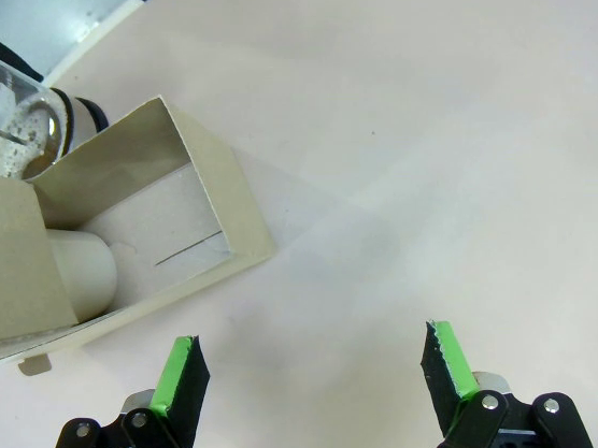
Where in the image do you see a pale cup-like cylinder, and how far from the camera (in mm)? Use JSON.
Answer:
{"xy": [76, 275], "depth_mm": 206}

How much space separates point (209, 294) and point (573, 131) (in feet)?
0.919

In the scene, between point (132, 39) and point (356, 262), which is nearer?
point (356, 262)

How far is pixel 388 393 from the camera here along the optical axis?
0.226 m

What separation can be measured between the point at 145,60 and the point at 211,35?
58 mm

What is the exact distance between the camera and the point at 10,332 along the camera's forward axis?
12.2 centimetres

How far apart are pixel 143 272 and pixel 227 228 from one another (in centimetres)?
12.6

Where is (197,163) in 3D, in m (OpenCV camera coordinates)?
(-0.044, -0.026, 0.164)

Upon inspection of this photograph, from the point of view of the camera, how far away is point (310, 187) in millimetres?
248

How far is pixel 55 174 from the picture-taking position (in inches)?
7.19

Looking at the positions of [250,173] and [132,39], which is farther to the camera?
[132,39]

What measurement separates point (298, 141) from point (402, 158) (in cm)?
6.9

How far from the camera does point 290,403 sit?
0.770 feet

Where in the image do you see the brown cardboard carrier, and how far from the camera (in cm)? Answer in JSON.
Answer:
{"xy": [195, 203], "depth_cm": 25.9}

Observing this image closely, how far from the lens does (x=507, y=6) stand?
0.240m

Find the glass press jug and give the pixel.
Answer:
(1, 124)

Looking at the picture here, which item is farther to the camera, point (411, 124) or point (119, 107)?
point (119, 107)

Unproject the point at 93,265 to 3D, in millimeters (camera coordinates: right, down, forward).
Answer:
(-133, 26, 227)

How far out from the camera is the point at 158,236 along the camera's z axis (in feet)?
0.855

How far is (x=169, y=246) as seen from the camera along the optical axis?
258 mm
